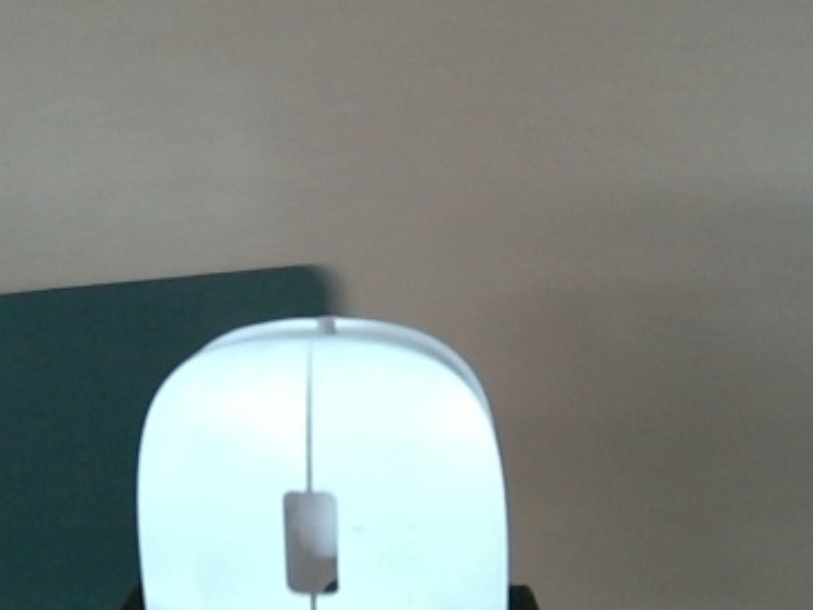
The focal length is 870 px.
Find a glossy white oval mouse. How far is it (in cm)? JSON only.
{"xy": [322, 528], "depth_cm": 12.5}
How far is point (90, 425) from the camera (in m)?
0.34
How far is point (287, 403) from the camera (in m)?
0.12
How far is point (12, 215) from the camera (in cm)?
32.7
